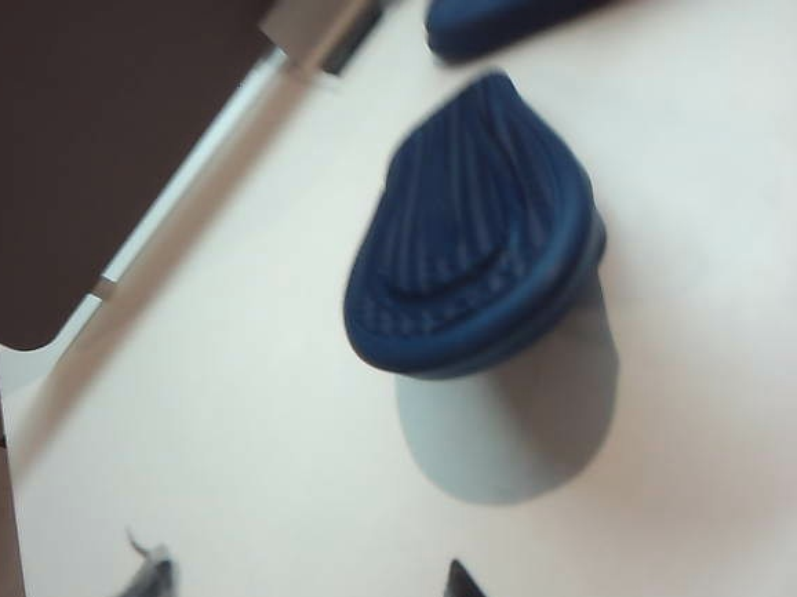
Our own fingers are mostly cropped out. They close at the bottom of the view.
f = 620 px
Operator: how far sideways is the tilted dark navy foam slipper at (473,235) from the tool tip
A: right by 47 mm
B: left by 47 mm
Robot: A
